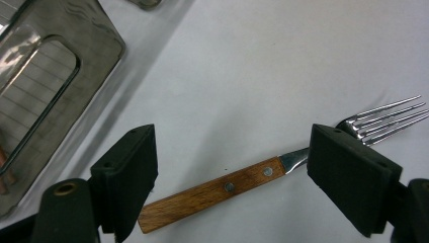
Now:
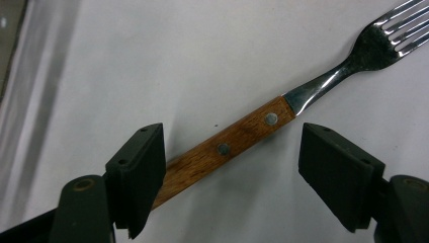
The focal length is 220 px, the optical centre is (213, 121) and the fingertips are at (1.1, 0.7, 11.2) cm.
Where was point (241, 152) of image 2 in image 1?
[242, 192]
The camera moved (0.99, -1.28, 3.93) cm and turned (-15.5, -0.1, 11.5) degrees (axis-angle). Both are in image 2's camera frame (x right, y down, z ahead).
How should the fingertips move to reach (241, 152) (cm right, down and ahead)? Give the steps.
In image 1: (242, 192)
Lens distortion: small
Without the rotation = (242, 192) rotated by (15.5, 0.1, -11.5) degrees = (248, 124)
Parallax in y = 124 - 152 = -28 px
Pixels from centre = 124 - 121 = 3 px
Depth = (focal length * move down - pixels from centre * move ahead) / parallax = (220 * (-1.28) - 3 * 3.93) / (-28) = (-281.6 - 11.79) / (-28) = -293.39 / (-28) = 10.5 cm
Right of the camera = (x - centre x) * depth / focal length = (241 - 213) * 10.5 / 220 = 1.3 cm
Down from the camera = (y - centre y) * depth / focal length = (152 - 121) * 10.5 / 220 = 1.5 cm
From the fingertips = (right, down, depth) - fingertips = (1.3, 1.5, 10.5) - (1.1, 0.7, 11.2) = (0.2, 0.8, -0.7) cm
Between the fingers? yes
